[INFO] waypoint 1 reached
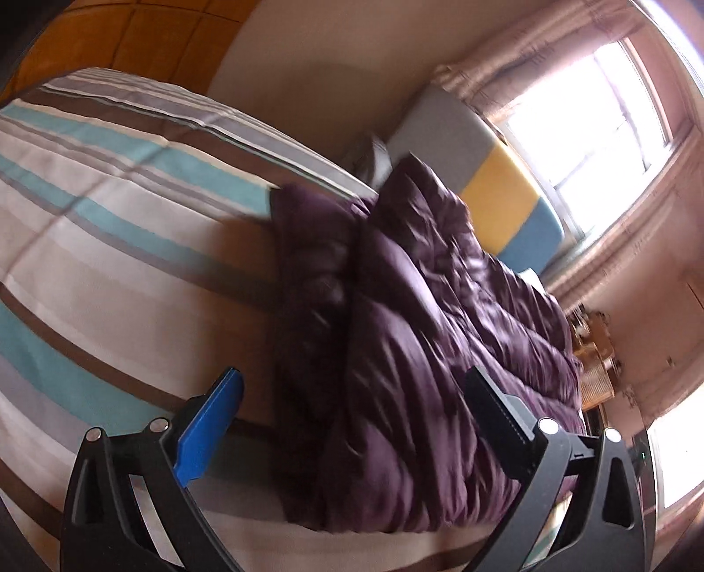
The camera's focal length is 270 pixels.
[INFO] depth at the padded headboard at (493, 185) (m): 0.996
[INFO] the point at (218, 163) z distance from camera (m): 0.218
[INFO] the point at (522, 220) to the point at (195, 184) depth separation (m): 0.895
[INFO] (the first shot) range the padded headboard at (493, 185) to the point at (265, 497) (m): 1.254
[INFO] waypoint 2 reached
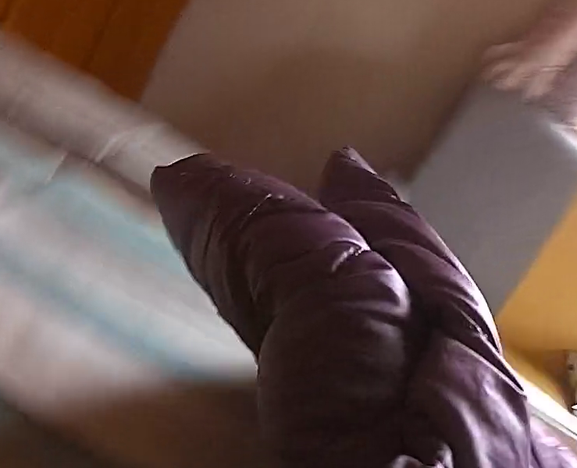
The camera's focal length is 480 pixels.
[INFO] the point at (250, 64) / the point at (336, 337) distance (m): 1.545
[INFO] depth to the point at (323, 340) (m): 0.098
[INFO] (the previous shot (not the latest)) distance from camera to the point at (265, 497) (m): 0.094
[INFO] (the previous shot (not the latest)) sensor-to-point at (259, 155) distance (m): 0.267
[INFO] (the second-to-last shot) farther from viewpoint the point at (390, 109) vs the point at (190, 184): point at (390, 109)
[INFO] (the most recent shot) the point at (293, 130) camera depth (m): 1.518
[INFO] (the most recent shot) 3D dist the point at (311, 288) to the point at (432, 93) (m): 1.390
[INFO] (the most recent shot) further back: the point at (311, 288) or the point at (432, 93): point at (432, 93)
